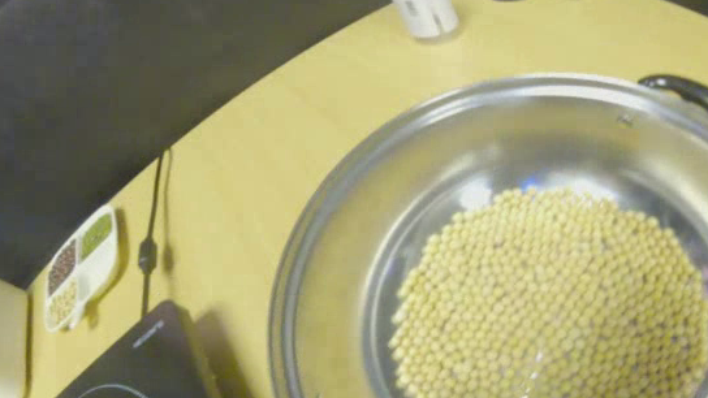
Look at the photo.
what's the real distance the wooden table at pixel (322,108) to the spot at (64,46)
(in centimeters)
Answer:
approx. 32.7 cm
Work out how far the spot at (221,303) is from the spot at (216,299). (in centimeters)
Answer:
approx. 0.9 cm
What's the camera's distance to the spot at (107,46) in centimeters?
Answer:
approx. 40.9 cm
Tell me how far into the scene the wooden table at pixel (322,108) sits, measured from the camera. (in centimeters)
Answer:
approx. 44.7 cm
